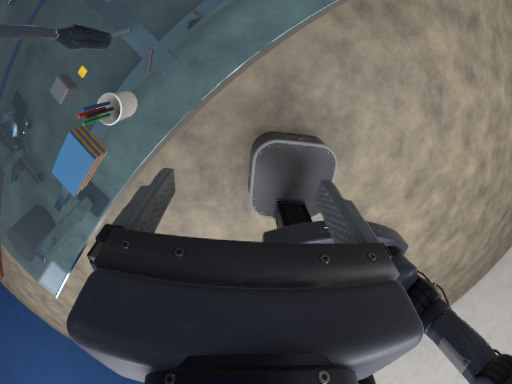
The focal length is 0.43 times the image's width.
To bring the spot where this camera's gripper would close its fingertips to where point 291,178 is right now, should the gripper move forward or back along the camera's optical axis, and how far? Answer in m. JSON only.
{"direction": "forward", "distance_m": 1.012}

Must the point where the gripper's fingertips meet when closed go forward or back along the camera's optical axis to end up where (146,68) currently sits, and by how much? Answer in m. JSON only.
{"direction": "forward", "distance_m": 0.272}

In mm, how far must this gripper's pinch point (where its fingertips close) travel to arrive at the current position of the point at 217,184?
1310

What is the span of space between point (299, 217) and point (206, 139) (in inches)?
28.48

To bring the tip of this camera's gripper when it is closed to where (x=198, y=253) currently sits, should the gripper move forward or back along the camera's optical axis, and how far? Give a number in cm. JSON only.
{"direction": "back", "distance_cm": 9.4}

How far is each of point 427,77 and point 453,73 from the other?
13.91 inches

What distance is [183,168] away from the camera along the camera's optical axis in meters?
1.381

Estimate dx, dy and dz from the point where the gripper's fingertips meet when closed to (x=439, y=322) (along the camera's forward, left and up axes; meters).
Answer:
(0.151, -0.430, -0.307)

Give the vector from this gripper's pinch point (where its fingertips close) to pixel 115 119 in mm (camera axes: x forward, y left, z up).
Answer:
(301, 357, 182)

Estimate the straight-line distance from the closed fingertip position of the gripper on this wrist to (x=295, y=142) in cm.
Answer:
97.3

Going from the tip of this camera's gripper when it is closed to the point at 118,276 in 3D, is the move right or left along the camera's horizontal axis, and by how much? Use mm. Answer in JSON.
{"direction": "left", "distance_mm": 35}

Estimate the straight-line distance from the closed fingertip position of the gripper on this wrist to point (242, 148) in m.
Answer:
1.209

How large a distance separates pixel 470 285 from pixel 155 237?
5.887 meters

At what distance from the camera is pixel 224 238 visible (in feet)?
5.474

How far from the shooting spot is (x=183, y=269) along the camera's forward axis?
62mm

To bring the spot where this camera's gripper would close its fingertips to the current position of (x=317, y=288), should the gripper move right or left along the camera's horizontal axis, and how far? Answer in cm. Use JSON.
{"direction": "right", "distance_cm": 2.6}

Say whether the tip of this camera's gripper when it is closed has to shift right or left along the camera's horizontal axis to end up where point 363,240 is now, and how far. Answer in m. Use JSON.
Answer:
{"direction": "right", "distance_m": 0.062}

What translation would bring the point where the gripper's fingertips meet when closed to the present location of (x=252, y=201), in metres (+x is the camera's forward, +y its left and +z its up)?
(1.067, 0.013, -0.059)

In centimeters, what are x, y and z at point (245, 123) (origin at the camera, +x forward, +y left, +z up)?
(126.8, 6.3, 41.0)

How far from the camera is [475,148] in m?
1.377
